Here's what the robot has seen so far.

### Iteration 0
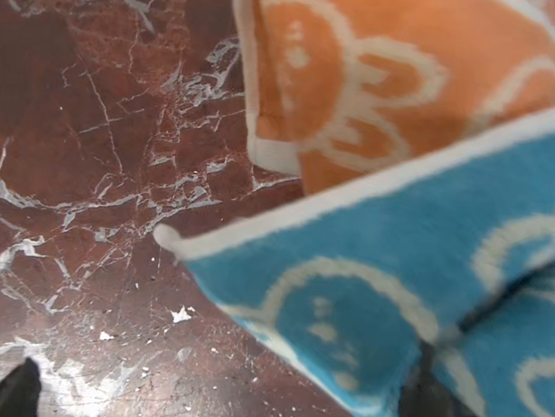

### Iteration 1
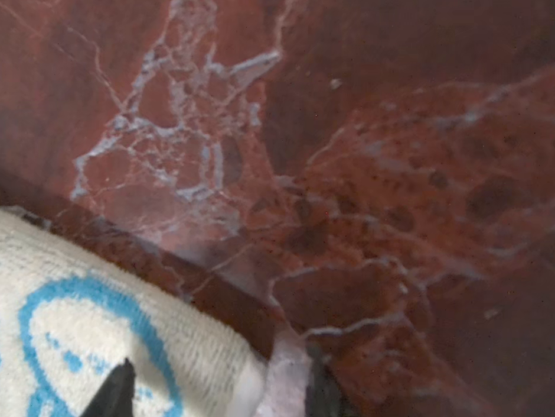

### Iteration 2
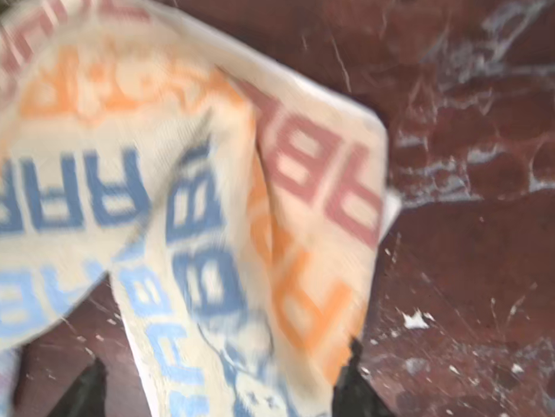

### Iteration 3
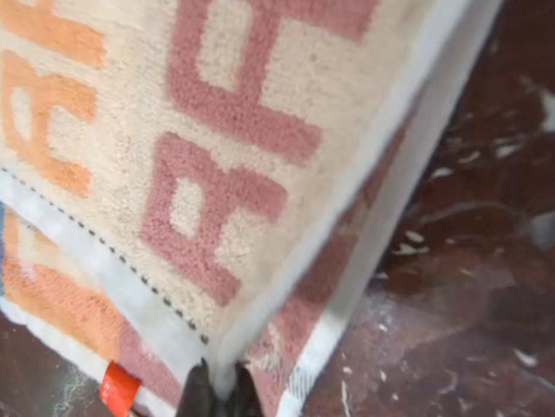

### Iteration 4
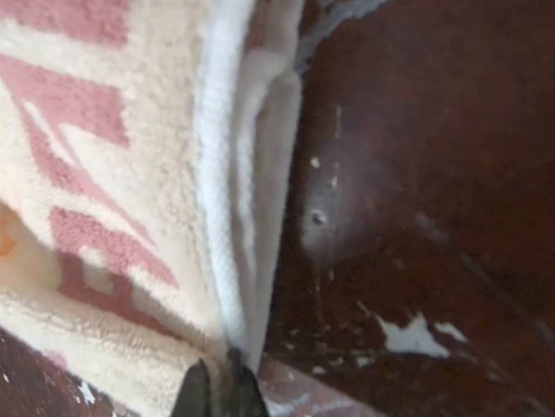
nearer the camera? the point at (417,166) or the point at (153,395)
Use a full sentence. Weighing the point at (417,166) against the point at (153,395) for camera distance, the nearer is the point at (417,166).
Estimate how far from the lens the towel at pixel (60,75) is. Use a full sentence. The depth at the towel at pixel (60,75) is 68 mm.
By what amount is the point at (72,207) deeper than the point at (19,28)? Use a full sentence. In this image, the point at (72,207) is behind the point at (19,28) by roughly 30 mm.
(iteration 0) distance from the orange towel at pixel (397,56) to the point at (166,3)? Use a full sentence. The distance separating the orange towel at pixel (397,56) and the point at (166,3) is roughly 183 mm.
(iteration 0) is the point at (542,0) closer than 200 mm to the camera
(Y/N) Y
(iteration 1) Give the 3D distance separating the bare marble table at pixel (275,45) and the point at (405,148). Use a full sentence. The point at (405,148) lies at a distance from the bare marble table at pixel (275,45) of about 34 mm.
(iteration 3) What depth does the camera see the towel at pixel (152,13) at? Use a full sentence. The towel at pixel (152,13) is at a depth of 87 mm.
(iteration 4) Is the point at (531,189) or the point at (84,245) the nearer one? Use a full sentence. Depth-wise, of the point at (531,189) and the point at (84,245), the nearer is the point at (531,189).
